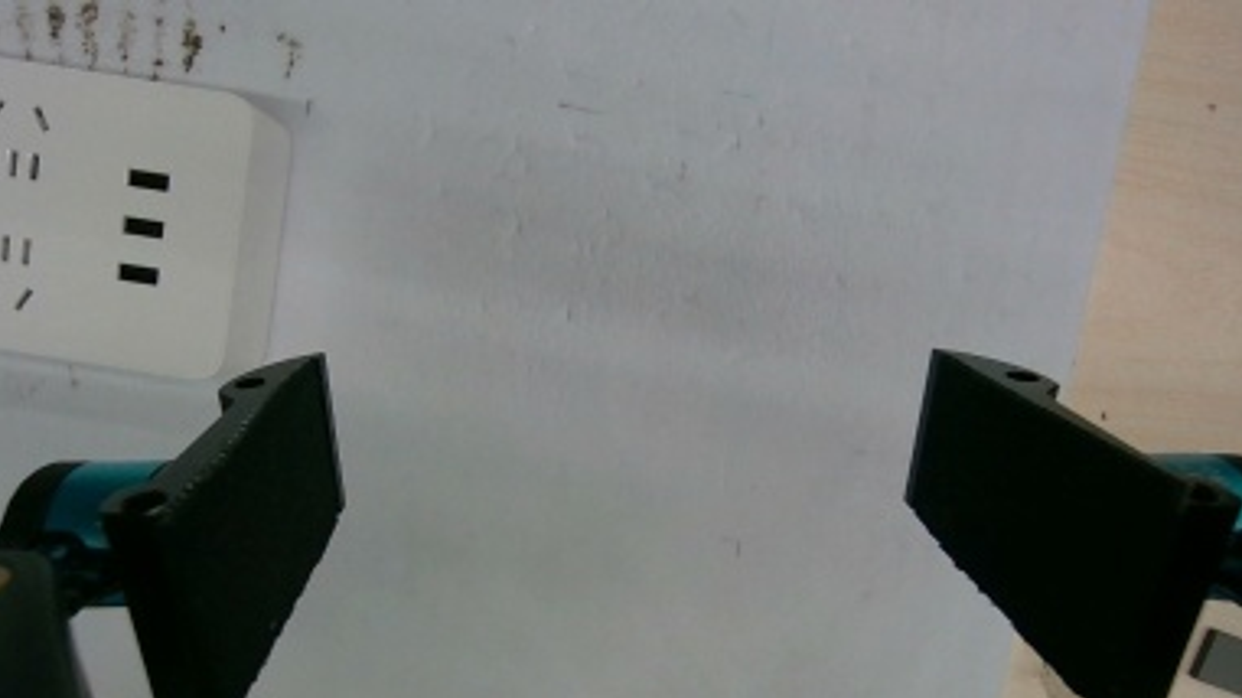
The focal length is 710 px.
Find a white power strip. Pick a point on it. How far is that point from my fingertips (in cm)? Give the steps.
Where the fingertips would meet: pixel (609, 432), depth ≈ 11.2 cm
White power strip: pixel (76, 187), depth ≈ 20.8 cm
Ahead = object depth − fingertip depth = 20.8 − 11.2 = 9.6 cm
Right of the fingertips ≈ -15.0 cm
Down from the fingertips ≈ -6.7 cm
Total distance = √(ahead² + right² + down²) = √(9.6² + (-15.0)² + (-6.7)²) = 19.0 cm
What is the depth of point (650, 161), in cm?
23.5
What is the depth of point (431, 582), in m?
0.245
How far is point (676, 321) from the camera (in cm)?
23.9
